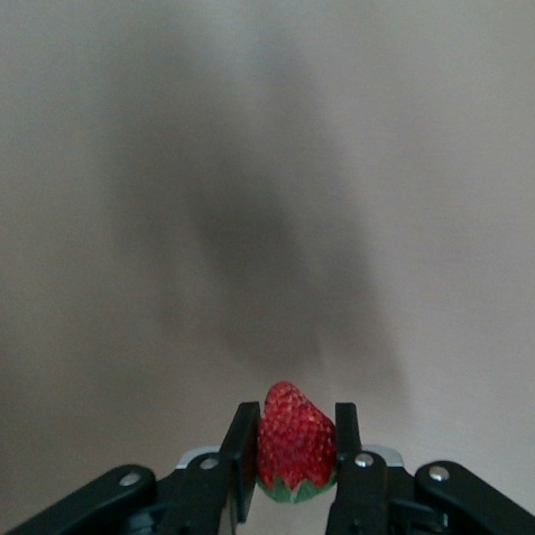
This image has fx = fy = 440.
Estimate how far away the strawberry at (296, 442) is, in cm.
13.4
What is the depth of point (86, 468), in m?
0.203
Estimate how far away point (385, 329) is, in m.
0.206
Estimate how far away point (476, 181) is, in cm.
21.5
